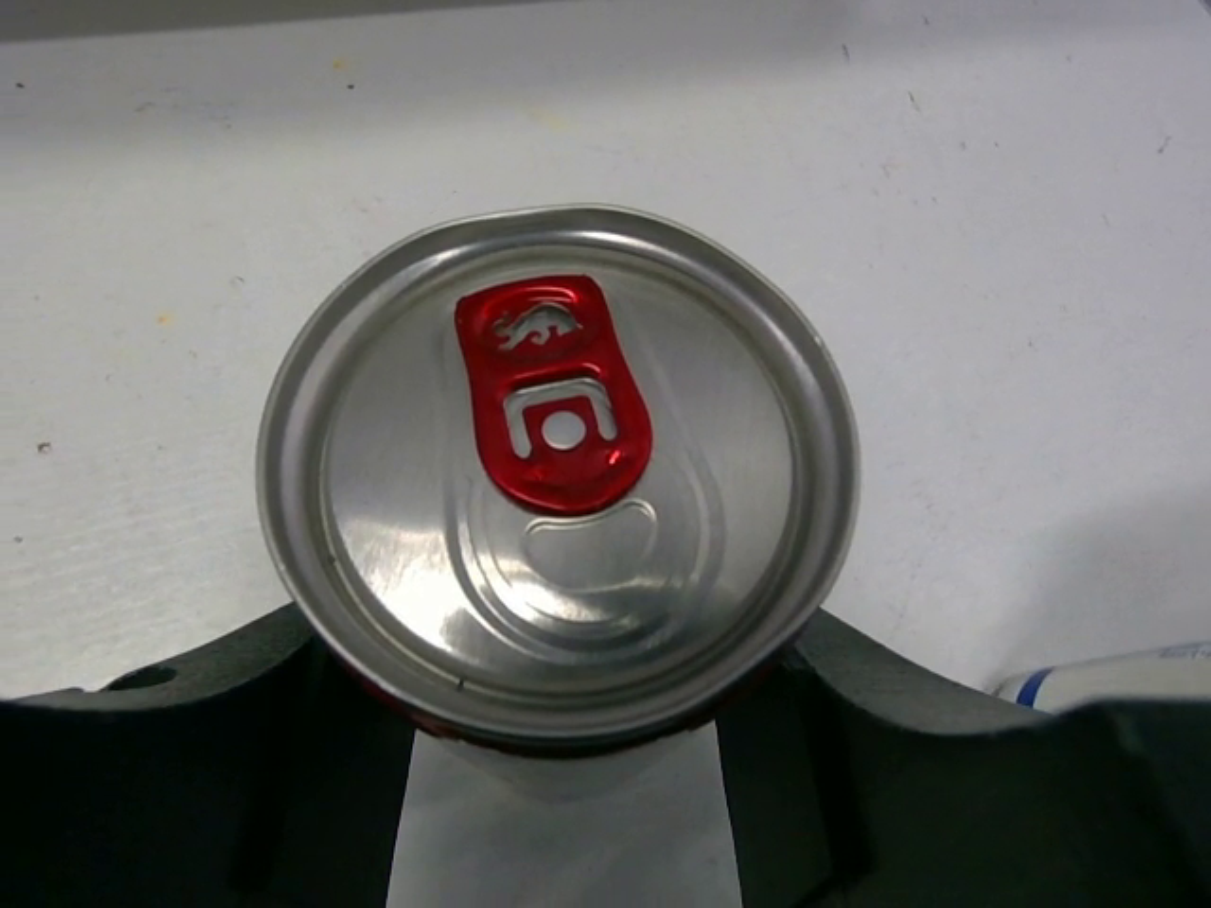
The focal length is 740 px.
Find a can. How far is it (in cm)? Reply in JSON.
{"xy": [557, 454], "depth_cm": 8.3}
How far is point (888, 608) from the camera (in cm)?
22.2
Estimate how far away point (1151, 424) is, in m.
0.286
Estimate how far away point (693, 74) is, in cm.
29.0
